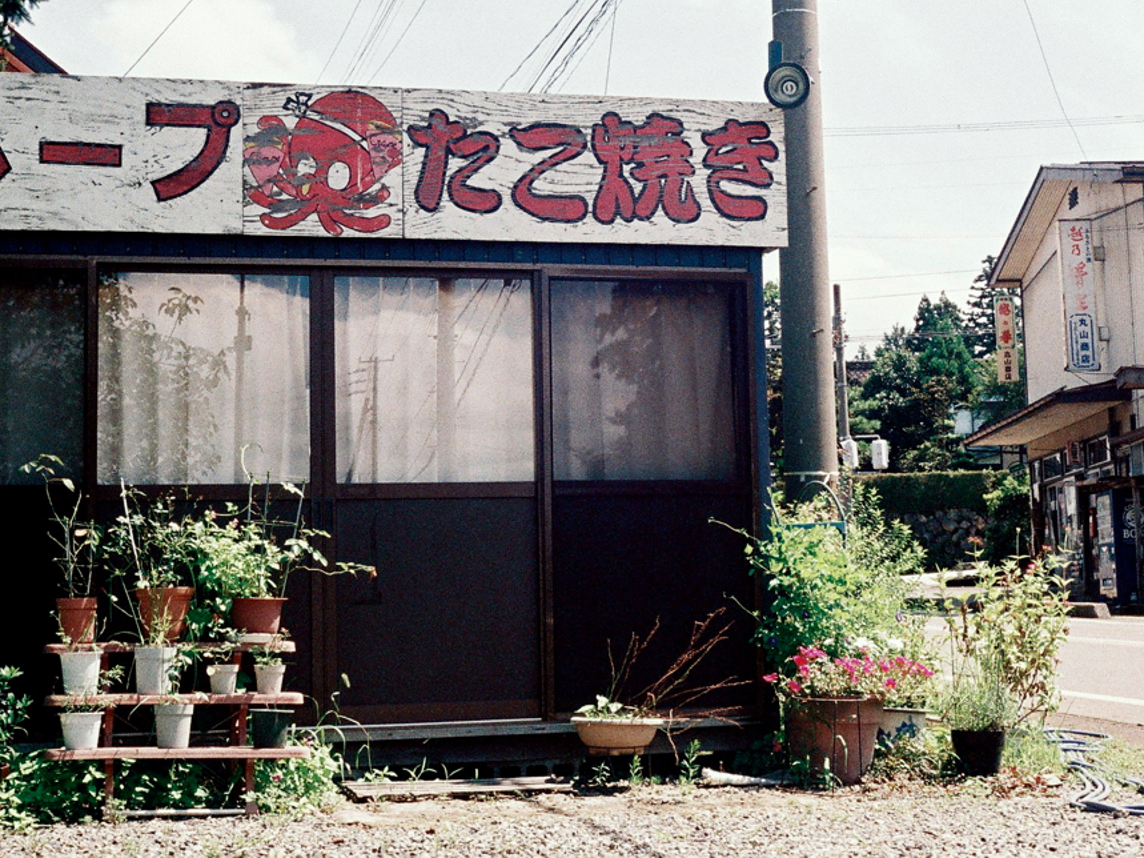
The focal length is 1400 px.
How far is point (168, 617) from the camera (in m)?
6.887
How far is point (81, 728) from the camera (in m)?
6.551
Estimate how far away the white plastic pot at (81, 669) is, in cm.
666.4
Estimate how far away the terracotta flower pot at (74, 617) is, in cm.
686.7
